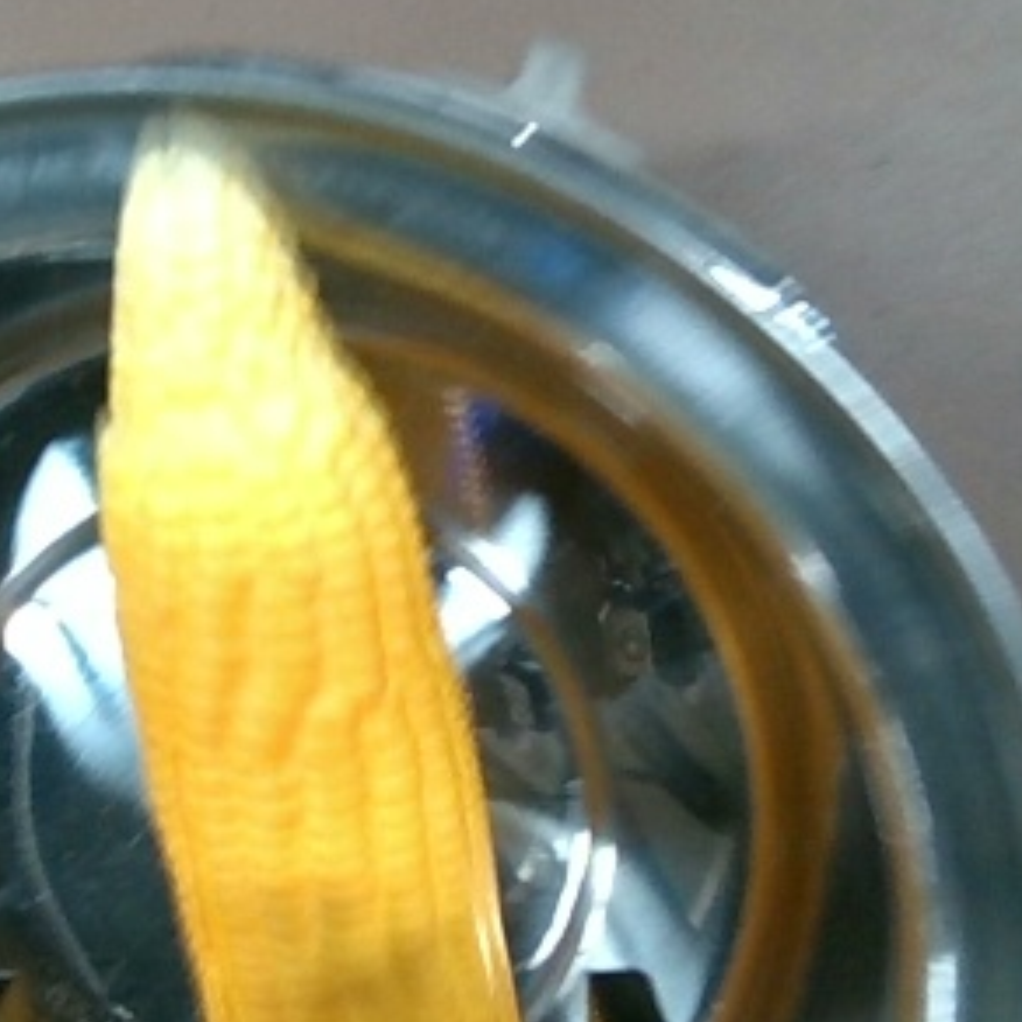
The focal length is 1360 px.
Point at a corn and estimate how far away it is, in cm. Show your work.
Position in the image: (299, 701)
Edge pixels: (143, 745), (458, 677)
Apparent span = sqrt((458 - 143)^2 + (745 - 677)^2) = 322 px
Physical span ≈ 4.4 cm
Distance from the camera = focal length * physical span / apparent span = 1360 * 4.4 / 322 = 18.6 cm
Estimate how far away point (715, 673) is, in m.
0.221
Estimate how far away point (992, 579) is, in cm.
16.3
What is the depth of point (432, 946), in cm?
19.1
